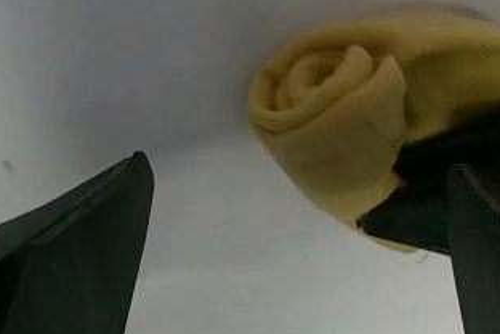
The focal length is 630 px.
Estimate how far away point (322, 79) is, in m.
0.16
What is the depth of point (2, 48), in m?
0.14
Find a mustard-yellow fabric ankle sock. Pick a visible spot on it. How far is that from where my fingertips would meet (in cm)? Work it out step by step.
Where the fingertips would meet: pixel (298, 175), depth ≈ 14.9 cm
Mustard-yellow fabric ankle sock: pixel (359, 89), depth ≈ 15.0 cm
Forward = object depth - fingertip depth = 15.0 - 14.9 = 0.1 cm
Right of the fingertips ≈ 1.5 cm
Down from the fingertips ≈ -2.0 cm
Total distance = sqrt(forward^2 + right^2 + down^2) = sqrt(0.1^2 + 1.5^2 + (-2.0)^2) = 2.5 cm
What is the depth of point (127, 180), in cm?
13.0
